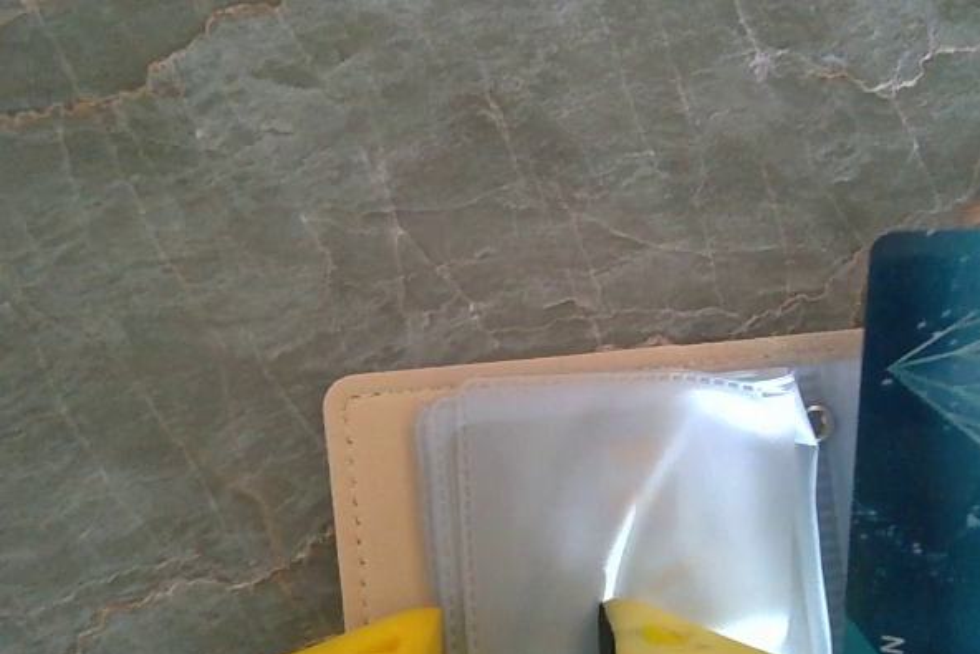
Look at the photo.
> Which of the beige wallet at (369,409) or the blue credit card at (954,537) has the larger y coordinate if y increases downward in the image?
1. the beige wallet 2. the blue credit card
2
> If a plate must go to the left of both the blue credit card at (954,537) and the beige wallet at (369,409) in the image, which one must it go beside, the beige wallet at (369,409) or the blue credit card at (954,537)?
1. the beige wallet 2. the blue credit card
1
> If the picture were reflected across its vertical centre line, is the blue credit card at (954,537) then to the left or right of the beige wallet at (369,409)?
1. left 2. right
1
